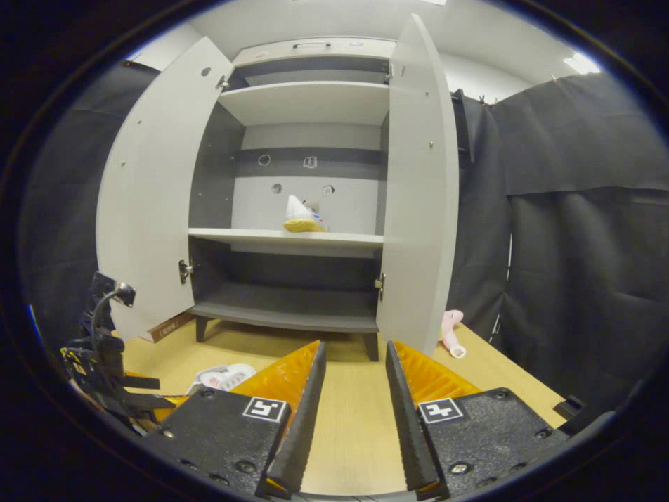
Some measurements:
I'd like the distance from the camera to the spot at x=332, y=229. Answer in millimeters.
Somewhere near 647 mm.
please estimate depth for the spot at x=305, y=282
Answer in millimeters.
Roughly 662 mm from the viewpoint.
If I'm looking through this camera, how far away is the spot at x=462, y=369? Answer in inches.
That's 14.6 in.
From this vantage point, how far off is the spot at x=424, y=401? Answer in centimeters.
Approximately 6.8 cm.
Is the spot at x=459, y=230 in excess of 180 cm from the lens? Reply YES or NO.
NO
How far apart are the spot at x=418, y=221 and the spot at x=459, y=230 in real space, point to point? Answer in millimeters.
700 mm
